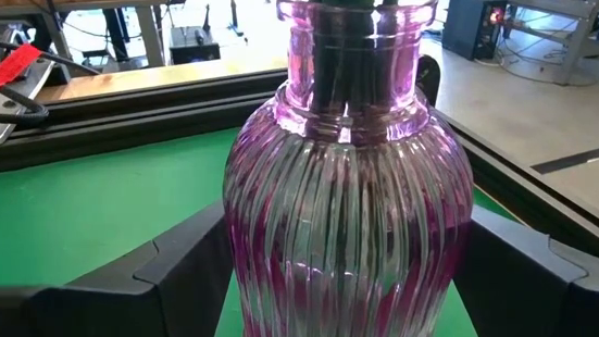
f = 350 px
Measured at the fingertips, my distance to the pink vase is 4.2 centimeters.
